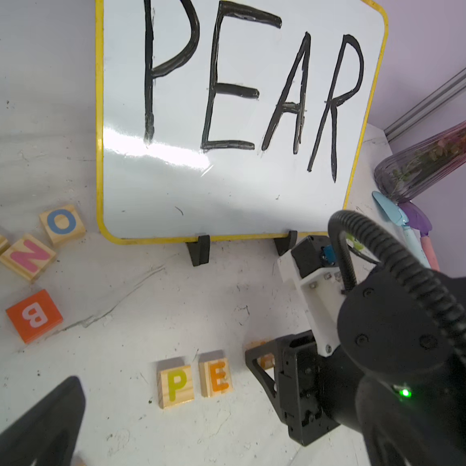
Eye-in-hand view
Query: Check the wrist cam and decide if the hand goes up or down to aim at the whiteboard at pixel column 188, row 178.
Result: up
Query: What's the forward offset of the whiteboard at pixel column 188, row 178 from the fingertips along the tool axis? No need to be exact. Spell it out.
Result: twenty-two centimetres
Query: Left/right offset of the whiteboard at pixel column 188, row 178 with respect to the end effector? No need to be exact. Spell it out.
Result: left: four centimetres
